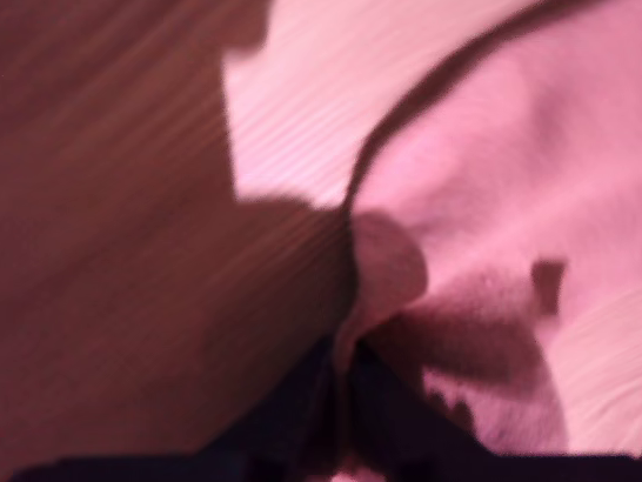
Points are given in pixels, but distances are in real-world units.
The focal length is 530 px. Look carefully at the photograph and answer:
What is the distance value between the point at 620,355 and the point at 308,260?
96 mm

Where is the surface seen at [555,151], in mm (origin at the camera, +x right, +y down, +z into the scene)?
(63, -24, 143)

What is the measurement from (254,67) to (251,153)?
0.78 inches

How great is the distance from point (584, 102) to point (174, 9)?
0.353ft

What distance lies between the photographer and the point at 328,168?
0.131 meters

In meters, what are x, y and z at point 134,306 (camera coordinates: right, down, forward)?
(-0.044, 0.015, 0.126)

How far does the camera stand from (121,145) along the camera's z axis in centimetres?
12.0

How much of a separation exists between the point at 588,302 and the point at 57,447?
0.471 feet

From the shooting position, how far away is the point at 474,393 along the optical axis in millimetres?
137

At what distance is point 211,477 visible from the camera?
0.056m

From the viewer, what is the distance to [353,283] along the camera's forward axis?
5.38 inches

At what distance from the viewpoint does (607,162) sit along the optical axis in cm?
14.6

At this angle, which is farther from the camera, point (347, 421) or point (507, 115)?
point (507, 115)

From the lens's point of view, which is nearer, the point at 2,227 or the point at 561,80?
the point at 2,227

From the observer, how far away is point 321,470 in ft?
0.348

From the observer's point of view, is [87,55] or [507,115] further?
[507,115]

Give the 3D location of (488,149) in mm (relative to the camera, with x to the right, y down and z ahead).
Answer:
(44, -24, 139)

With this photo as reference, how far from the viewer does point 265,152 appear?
0.128 metres

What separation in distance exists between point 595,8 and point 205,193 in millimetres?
114

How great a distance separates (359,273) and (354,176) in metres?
0.024

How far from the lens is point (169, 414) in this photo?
0.431 feet
